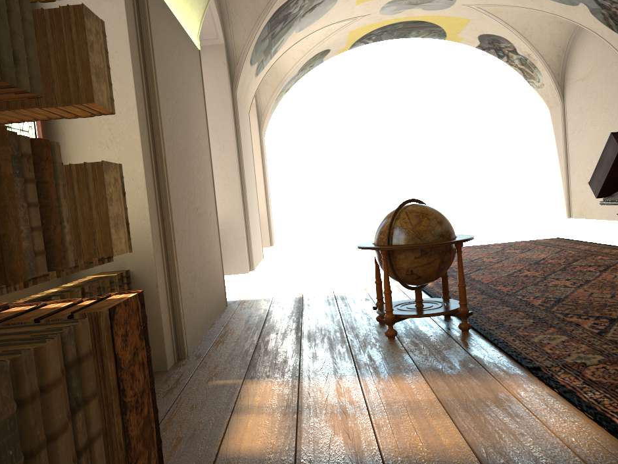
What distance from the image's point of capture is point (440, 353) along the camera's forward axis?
5416 millimetres

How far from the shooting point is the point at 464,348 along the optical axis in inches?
216

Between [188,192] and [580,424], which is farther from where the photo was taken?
[188,192]

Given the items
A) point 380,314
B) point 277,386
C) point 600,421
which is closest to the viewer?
point 600,421

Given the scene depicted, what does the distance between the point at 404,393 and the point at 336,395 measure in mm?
520

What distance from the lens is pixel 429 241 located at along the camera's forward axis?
6.06m

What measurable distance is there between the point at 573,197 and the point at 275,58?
12123mm

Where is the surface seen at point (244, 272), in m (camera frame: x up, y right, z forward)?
(-0.95, -1.51, 13.55)

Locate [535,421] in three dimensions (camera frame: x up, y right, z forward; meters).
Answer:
(-1.20, 1.43, 3.66)

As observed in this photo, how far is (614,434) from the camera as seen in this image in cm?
337

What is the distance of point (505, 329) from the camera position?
5.98 m

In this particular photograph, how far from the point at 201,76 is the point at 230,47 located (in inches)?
191

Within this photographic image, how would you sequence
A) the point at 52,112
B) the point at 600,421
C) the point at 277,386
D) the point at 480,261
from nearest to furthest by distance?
the point at 52,112
the point at 600,421
the point at 277,386
the point at 480,261

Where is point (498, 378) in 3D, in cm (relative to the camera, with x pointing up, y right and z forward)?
(-115, 148, 455)

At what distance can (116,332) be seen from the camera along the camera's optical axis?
1.55 metres

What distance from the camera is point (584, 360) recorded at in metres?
4.69

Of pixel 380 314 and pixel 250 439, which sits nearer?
pixel 250 439

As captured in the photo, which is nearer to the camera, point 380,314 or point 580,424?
point 580,424

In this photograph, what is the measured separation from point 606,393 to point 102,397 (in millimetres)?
3598

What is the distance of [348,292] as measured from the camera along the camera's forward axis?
9458mm

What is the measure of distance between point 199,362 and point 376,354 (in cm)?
180

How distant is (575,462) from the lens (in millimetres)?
3087

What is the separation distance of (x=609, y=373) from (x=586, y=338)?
1036mm
